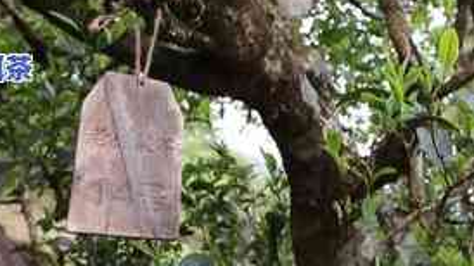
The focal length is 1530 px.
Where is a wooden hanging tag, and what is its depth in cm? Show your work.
Location: (128, 161)
Opposite edges: (123, 235), (134, 76)
Apparent size = sqrt((134 - 123)**2 + (235 - 76)**2) = 159 px
Physical size ~ 19.3 cm
Distance = focal length * physical size / apparent size = 1530 * 19.3 / 159 = 185.7 cm
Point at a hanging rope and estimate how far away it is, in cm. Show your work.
Location: (149, 49)
Opposite edges: (139, 83), (158, 9)
Apparent size = sqrt((158 - 139)**2 + (83 - 9)**2) = 76 px
Physical size ~ 9.5 cm
Distance = focal length * physical size / apparent size = 1530 * 9.5 / 76 = 191.2 cm
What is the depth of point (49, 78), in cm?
267.8
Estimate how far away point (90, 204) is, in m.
1.820
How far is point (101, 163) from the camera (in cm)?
184.4
